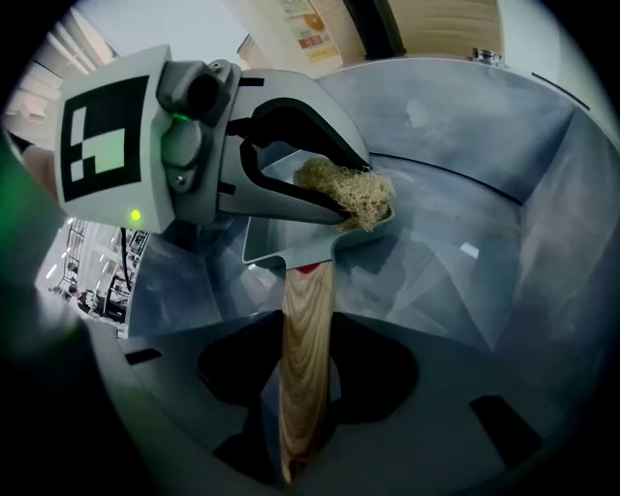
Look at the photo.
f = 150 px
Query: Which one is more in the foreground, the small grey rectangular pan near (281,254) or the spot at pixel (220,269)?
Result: The small grey rectangular pan near (281,254).
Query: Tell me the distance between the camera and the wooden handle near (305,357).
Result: Approximately 0.077 m.
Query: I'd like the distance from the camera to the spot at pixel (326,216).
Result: Approximately 0.107 m.
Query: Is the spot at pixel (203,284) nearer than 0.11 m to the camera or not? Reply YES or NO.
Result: NO.
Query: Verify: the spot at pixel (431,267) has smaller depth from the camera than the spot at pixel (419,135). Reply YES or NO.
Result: YES.
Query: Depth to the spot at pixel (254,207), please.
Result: Approximately 0.092 m.
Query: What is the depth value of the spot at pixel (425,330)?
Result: Approximately 0.087 m.
